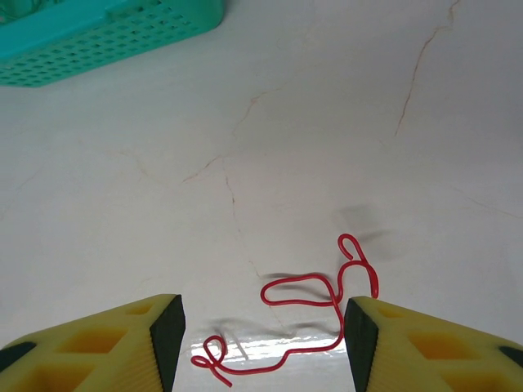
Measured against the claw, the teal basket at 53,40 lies left.
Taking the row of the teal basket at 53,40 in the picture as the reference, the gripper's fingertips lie below it.
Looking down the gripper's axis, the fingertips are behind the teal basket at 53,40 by 11.0 cm.
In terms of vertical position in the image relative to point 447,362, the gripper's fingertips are further up.
